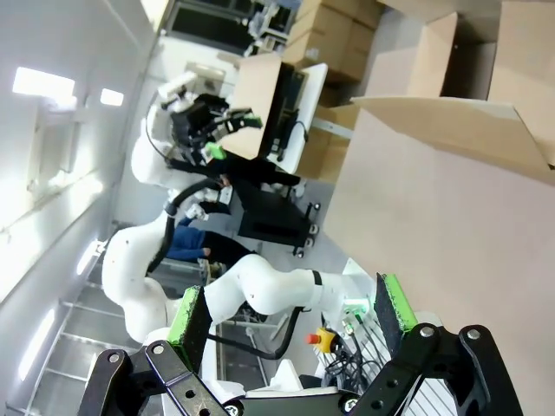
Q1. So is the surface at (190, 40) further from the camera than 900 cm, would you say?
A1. no

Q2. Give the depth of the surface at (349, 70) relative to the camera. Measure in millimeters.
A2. roughly 2478 mm

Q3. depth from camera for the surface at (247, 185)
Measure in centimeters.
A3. roughly 318.2 cm

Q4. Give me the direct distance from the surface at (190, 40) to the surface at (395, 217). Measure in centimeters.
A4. roughly 556.6 cm

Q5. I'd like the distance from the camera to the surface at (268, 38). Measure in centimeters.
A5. roughly 422.3 cm

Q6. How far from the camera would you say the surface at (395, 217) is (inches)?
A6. roughly 27.2 in

